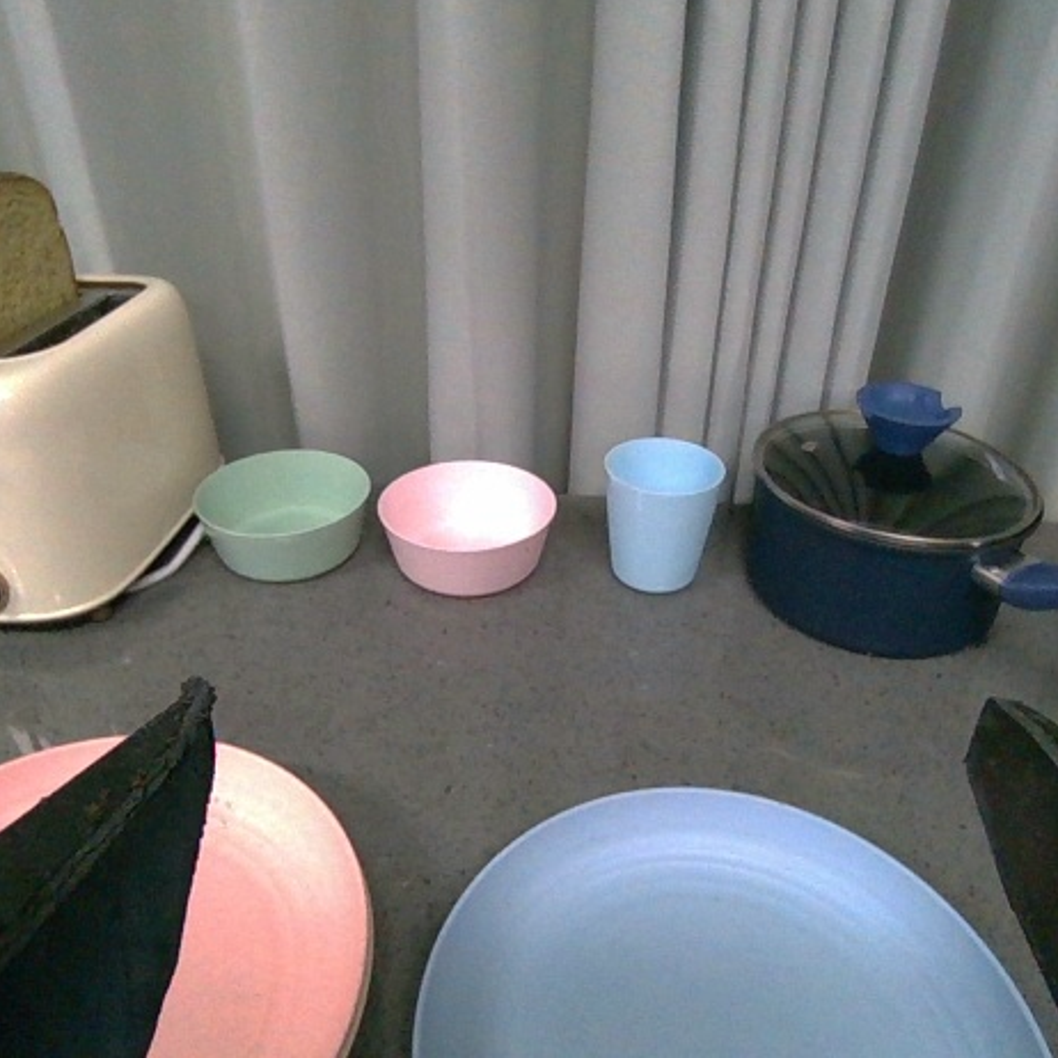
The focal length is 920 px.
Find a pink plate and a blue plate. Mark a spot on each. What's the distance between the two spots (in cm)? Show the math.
Pink plate: pixel (269, 875), depth ≈ 39.4 cm
Blue plate: pixel (729, 946), depth ≈ 37.6 cm
Difference across the image ≈ 19.7 cm
Depth difference = 39.4 - 37.6 = 1.8 cm
Straight-line distance = √(difference across the image² + depth difference²) = √(19.7² + 1.8²) = 19.8 cm
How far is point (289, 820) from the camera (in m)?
0.403
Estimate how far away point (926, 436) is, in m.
0.531
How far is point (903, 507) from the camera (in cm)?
52.6
